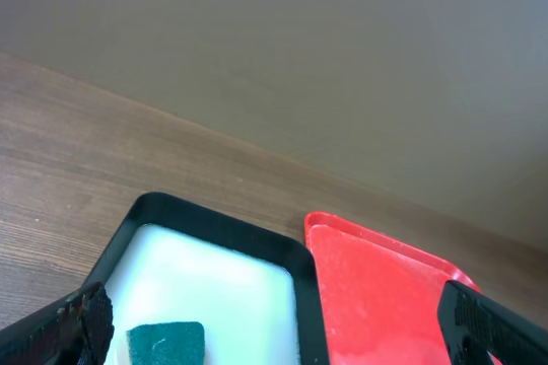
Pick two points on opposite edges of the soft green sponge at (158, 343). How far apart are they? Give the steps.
Physical size ≈ 4.8 cm
Edge pixels: (129, 343), (204, 343)
Size in pixels = 204 − 129 = 75 px
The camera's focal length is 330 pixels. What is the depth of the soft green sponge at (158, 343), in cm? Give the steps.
Distance = focal length × physical size / size in pixels = 330 × 4.8 / 75 = 21.1 cm
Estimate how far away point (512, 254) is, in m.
0.742
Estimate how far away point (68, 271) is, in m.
0.258
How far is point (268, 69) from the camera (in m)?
0.562
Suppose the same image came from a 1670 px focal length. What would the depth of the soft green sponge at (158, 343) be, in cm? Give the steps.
Distance = focal length × physical size / size in pixels = 1670 × 4.8 / 75 = 106.9 cm
